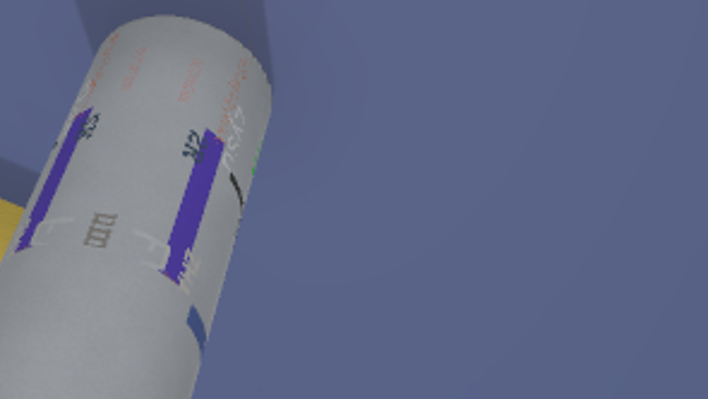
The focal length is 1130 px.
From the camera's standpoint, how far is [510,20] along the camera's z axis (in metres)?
0.298

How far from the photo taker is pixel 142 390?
9.35 inches

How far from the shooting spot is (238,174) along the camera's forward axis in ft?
0.960

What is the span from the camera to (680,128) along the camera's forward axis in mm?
318

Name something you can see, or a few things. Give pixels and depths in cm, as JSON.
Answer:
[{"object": "can", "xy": [106, 292], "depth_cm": 24.4}]

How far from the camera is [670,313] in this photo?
0.376 meters

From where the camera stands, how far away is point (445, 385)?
424 millimetres
